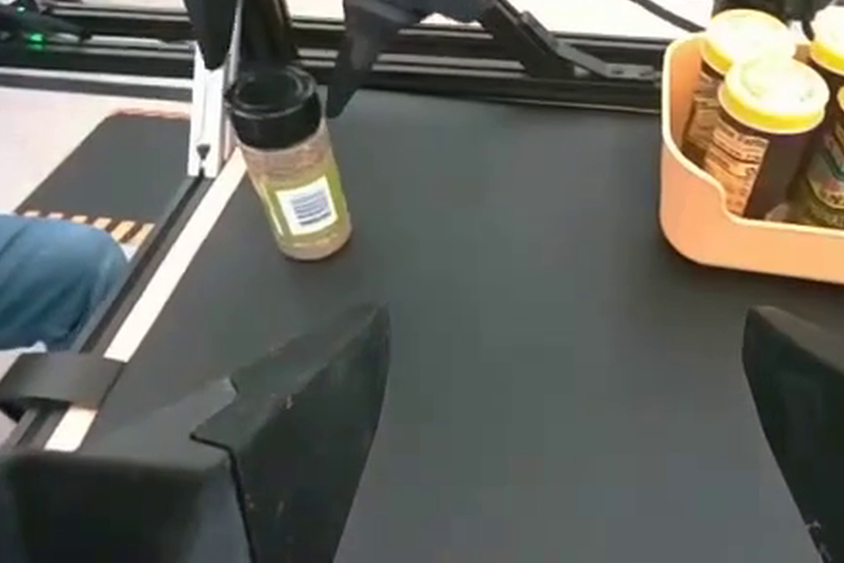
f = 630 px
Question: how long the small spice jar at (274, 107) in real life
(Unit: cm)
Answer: 10.8 cm.

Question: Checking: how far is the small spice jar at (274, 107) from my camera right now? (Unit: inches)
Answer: 11.6 in.

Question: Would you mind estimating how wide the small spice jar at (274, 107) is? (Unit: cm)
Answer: 4.2 cm.

